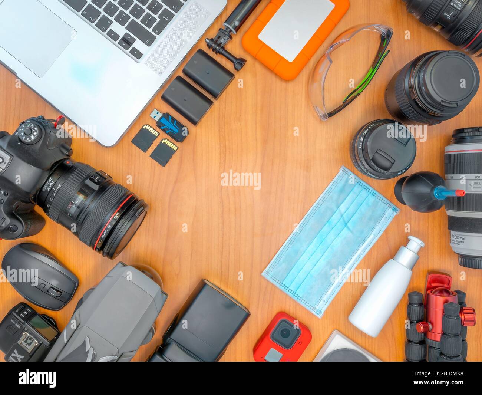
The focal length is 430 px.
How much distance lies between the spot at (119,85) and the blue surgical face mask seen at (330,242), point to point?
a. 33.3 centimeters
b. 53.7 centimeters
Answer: a
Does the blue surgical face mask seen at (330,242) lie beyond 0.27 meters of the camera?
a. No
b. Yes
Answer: b
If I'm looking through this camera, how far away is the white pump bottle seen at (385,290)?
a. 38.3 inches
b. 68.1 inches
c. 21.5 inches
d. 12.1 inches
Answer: c
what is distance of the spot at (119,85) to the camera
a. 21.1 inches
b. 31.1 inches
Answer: a
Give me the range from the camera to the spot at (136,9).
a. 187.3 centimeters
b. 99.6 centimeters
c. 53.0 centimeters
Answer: c
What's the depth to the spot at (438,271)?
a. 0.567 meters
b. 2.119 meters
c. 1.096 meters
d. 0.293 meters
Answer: a
